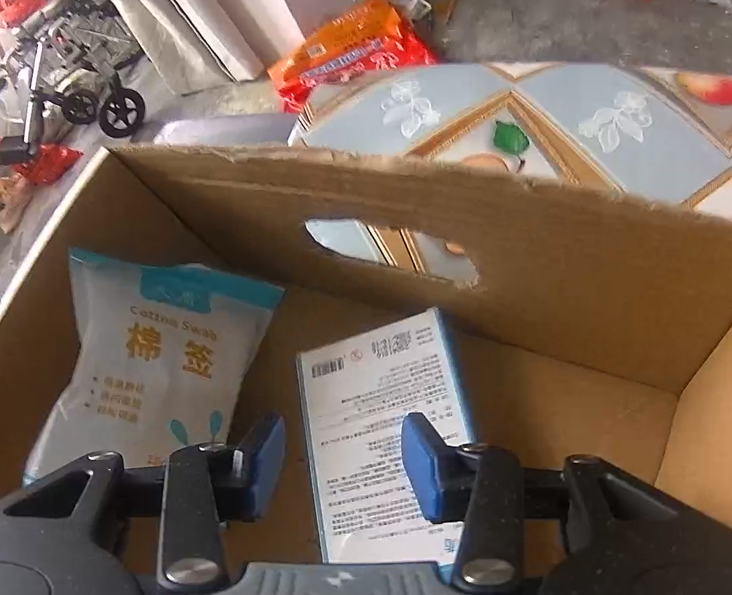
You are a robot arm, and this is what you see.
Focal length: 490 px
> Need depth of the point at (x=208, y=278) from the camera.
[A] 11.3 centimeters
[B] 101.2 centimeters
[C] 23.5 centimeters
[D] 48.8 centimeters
C
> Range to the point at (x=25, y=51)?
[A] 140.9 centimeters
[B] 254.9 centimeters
A
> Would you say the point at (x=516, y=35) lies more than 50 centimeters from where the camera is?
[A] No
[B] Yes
B
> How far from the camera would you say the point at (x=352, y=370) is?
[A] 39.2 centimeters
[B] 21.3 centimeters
B
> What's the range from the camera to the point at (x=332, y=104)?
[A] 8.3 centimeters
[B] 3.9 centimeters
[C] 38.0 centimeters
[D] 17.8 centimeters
C
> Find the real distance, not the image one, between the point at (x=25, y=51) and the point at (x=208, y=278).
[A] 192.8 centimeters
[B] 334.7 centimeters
A
